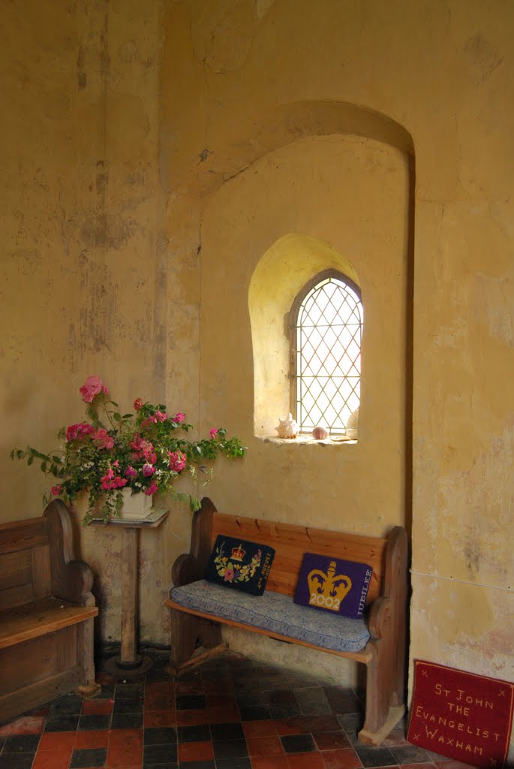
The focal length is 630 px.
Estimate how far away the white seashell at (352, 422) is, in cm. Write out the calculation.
Opposite edges: (356, 409), (354, 440)
Actual span: about 23.6 cm
Span in pixels = sqrt((356 - 354)^2 + (440 - 409)^2) = 31 px
Depth = focal length * actual span / span in pixels = 630 * 23.6 / 31 = 479.6 cm
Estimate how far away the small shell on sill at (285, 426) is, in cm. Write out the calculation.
Opposite edges: (289, 413), (289, 439)
Actual span: about 20.2 cm
Span in pixels = 439 - 413 = 26 px
Depth = focal length * actual span / span in pixels = 630 * 20.2 / 26 = 489.5 cm
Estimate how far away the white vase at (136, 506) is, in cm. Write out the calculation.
Opposite edges: (129, 488), (129, 520)
Actual span: about 22.8 cm
Span in pixels = 520 - 488 = 32 px
Depth = focal length * actual span / span in pixels = 630 * 22.8 / 32 = 448.9 cm
